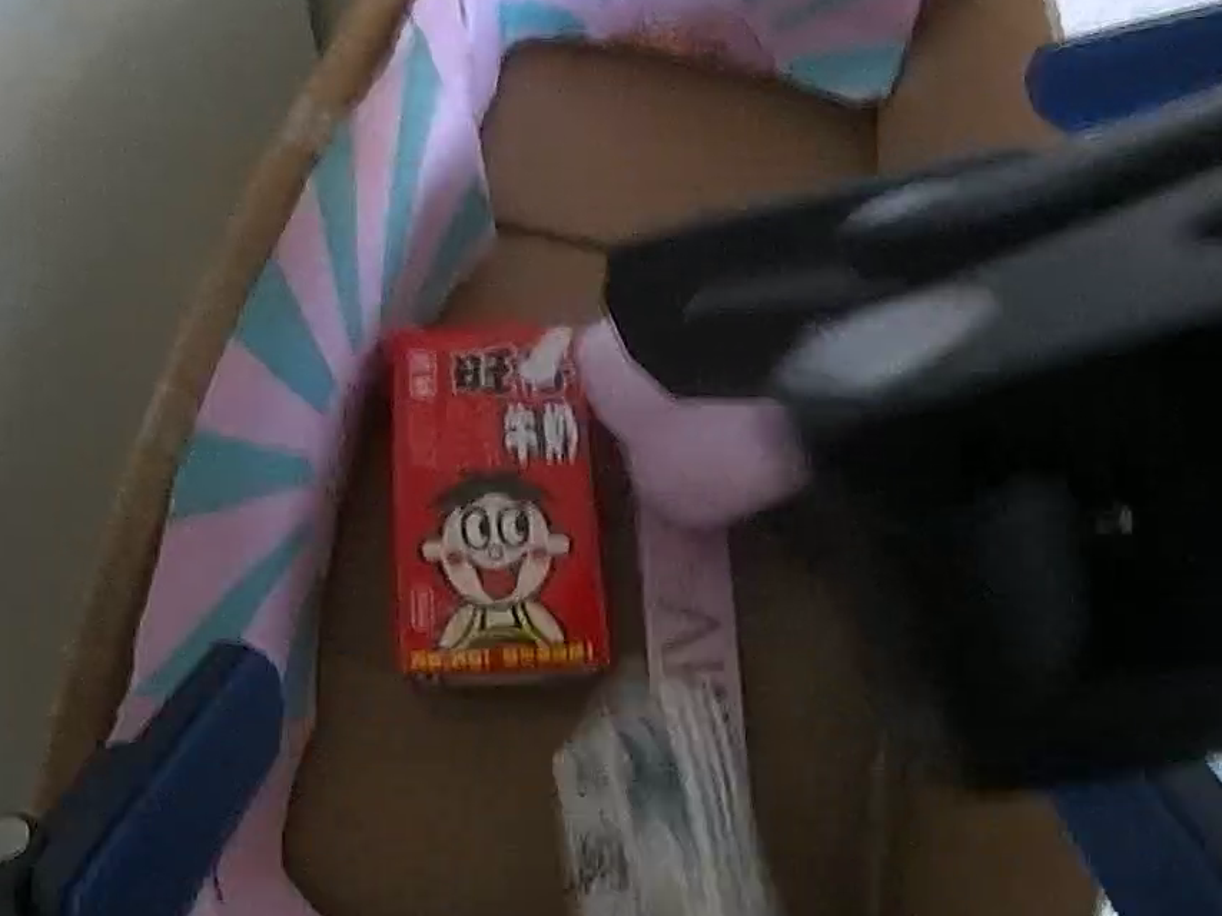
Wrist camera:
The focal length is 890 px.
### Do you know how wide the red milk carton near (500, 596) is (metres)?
Just about 0.051 metres.

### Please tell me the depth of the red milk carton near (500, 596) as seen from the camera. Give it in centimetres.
That's 21.1 centimetres.

